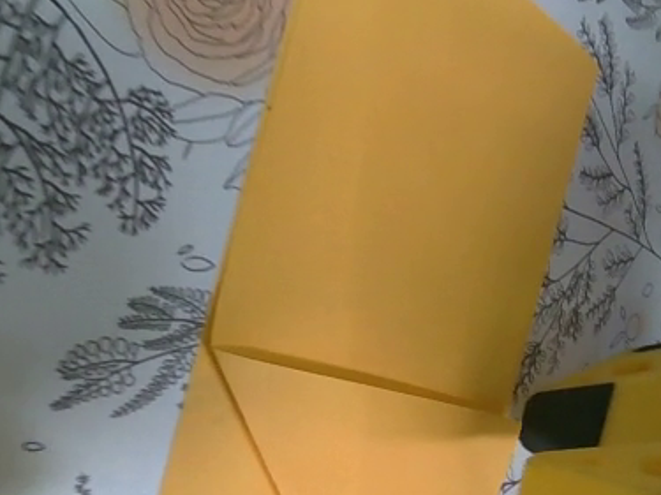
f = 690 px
Query: Measure the straight-line distance from the sheet at <401, 205> to the point at <520, 115>. Give it in cm.
Result: 4.4
Query: Measure the straight-line distance from the point at <533, 317> to the point at <462, 337>. Give it in cm.
Result: 3.2
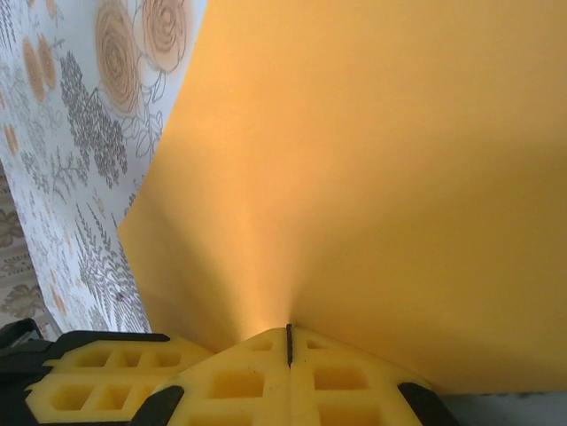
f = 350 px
Query: Measure the straight-line distance from the point at <74, 92> to the sheet at <372, 177>. Give it in cm.
Result: 17.7
Query: Measure the straight-line distance from the point at <419, 272> to the point at <339, 288>. Give it in cm.
Result: 2.0
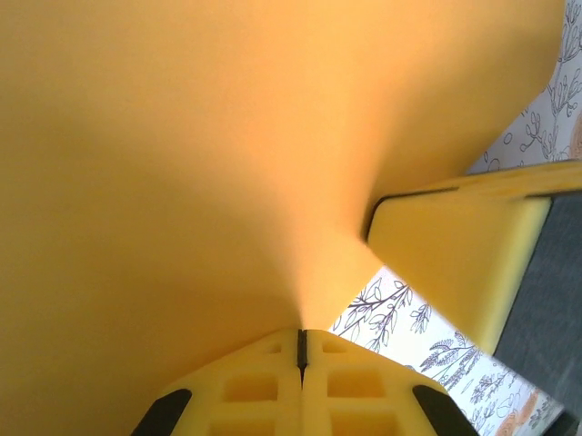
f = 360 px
Query: Measure the straight-line distance from the point at <227, 193> to the point at <525, 29>. Give it in cm.
Result: 12.5
Query: Measure the straight-line distance from the point at <459, 270> to the sheet at <228, 164>. Give it in cm.
Result: 5.5
